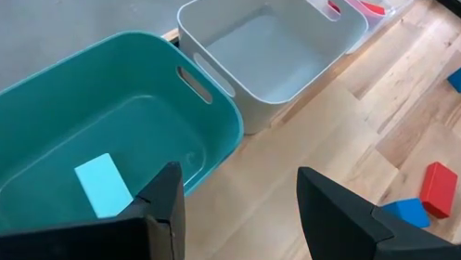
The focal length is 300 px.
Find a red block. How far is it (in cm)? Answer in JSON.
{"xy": [437, 192], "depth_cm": 33.9}
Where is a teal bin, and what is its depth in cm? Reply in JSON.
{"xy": [126, 103], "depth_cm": 31.5}
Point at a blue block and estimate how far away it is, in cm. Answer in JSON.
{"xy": [460, 79], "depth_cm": 44.6}
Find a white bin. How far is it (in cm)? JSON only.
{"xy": [264, 43], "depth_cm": 39.9}
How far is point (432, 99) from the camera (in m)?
0.431
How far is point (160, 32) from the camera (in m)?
1.487
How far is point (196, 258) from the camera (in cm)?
26.7
